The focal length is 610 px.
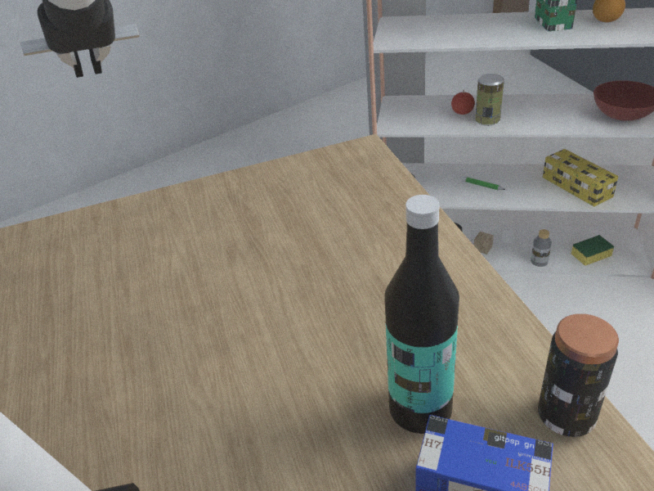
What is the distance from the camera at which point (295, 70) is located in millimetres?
2827

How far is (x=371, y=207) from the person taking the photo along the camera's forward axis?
1075mm

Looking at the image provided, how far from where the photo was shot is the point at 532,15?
1604mm

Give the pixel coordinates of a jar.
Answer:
(577,374)

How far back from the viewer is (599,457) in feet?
2.211

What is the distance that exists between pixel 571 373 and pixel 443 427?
0.468 feet

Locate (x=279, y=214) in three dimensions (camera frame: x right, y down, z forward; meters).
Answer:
(-0.083, -0.054, 1.083)

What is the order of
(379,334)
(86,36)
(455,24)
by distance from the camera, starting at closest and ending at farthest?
(86,36), (379,334), (455,24)

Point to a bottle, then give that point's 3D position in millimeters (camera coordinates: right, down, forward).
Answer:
(421, 324), at (93, 77, 602)

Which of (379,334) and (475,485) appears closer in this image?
(475,485)

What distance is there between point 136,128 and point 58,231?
150.1 cm

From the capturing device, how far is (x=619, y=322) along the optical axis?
169.4cm

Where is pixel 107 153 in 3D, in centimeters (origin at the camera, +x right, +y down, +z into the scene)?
(-88.8, -37.2, 248.3)

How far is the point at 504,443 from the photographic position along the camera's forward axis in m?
0.611

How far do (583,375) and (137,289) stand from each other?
654 millimetres

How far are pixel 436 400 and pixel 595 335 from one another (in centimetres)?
18.0

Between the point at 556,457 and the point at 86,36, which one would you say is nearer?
the point at 86,36

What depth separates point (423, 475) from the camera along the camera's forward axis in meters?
0.603

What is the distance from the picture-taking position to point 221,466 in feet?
2.319
